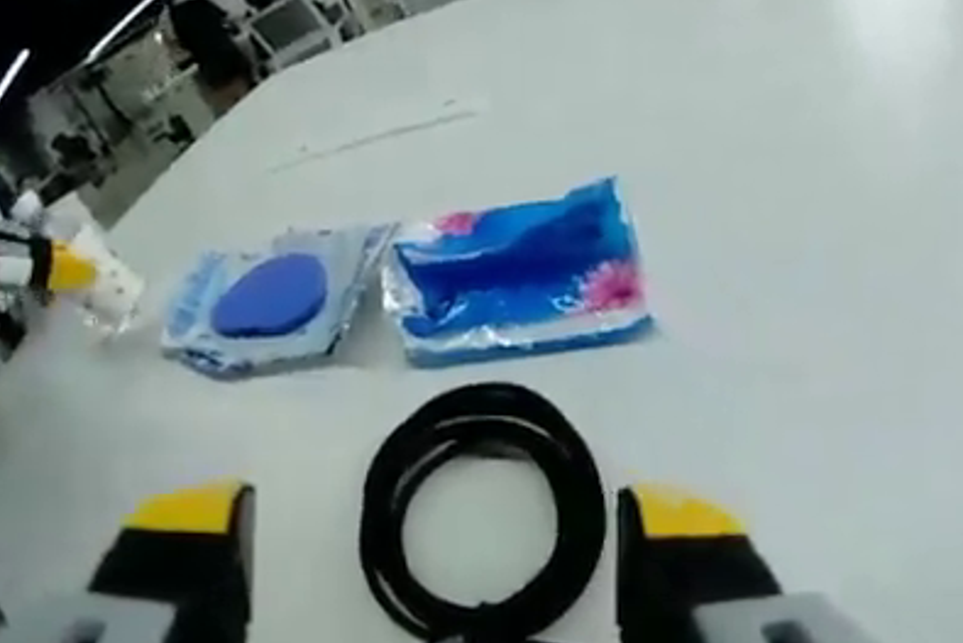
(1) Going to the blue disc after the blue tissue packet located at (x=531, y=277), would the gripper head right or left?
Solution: Left
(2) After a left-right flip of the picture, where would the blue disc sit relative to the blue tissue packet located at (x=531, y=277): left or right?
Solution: Right
